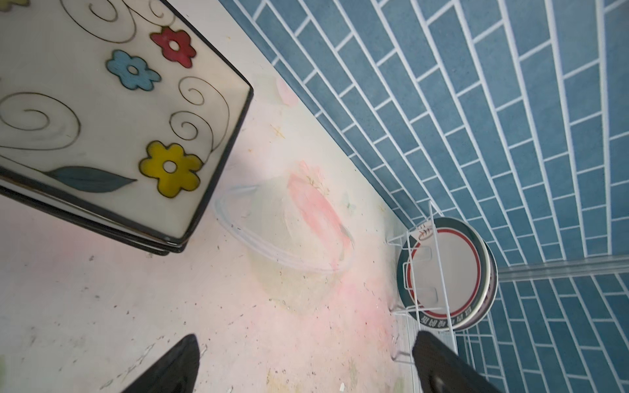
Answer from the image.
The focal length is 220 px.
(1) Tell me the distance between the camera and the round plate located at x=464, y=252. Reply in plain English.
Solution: Looks like 38.3 centimetres.
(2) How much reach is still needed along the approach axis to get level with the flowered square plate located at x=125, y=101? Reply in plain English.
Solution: 14.0 centimetres forward.
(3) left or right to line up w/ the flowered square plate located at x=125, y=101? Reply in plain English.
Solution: Going by the photo, left.
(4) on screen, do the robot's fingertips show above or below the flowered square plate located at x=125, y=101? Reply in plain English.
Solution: In the shot, the robot's fingertips are below the flowered square plate located at x=125, y=101.
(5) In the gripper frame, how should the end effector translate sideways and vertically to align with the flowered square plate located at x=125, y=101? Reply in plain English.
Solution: Shift 15.1 centimetres left and 8.1 centimetres up.
